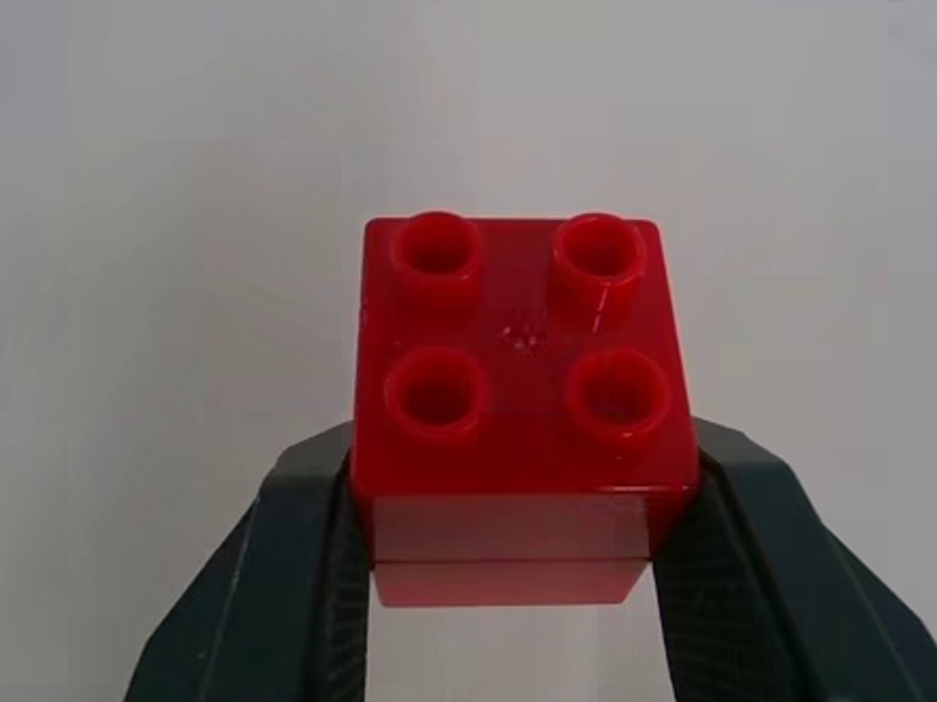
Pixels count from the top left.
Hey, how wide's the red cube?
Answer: around 31 mm
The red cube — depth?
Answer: around 78 mm
